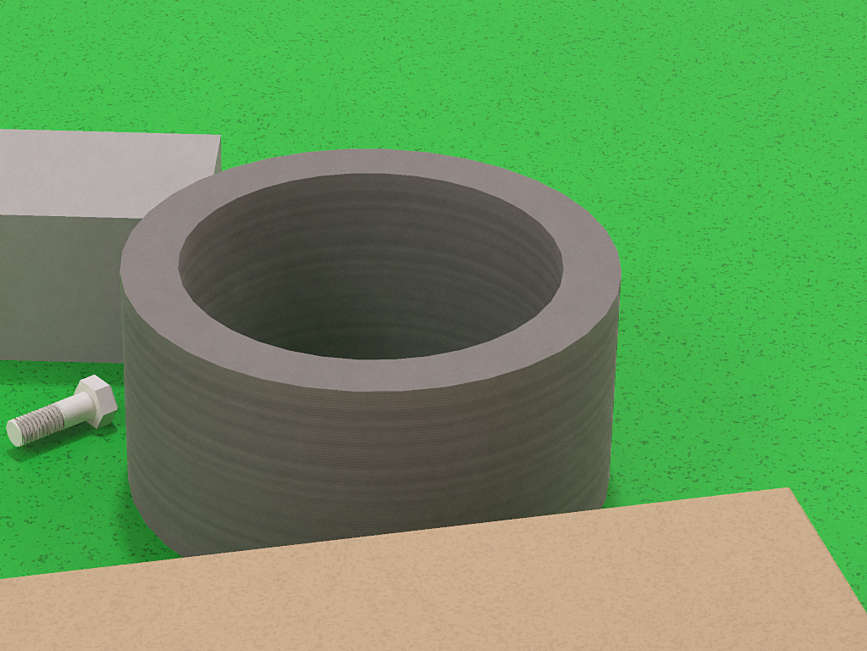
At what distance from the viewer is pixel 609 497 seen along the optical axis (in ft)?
1.94

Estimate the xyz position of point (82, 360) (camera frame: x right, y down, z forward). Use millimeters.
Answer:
(-76, 8, 634)

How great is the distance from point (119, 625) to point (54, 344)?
0.15 meters

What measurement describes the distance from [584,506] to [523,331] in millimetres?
43

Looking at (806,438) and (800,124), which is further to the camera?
(800,124)

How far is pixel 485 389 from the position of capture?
21.26 inches

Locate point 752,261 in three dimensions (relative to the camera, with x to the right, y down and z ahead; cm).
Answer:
(7.4, -1.5, 68.0)

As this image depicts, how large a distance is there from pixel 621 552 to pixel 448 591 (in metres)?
0.03

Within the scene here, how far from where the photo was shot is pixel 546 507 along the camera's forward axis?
56.4 cm

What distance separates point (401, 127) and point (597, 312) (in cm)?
18.6

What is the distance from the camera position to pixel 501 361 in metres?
0.55

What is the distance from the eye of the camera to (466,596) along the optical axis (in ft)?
1.64

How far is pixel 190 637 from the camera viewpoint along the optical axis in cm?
48.8

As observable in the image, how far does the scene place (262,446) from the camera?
545 mm

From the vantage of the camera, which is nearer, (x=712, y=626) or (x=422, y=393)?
(x=712, y=626)

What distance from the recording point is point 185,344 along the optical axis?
548 mm

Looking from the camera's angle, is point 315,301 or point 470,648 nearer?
point 470,648

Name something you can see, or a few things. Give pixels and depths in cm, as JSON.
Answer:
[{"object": "bolt", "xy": [67, 413], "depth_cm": 60.4}]
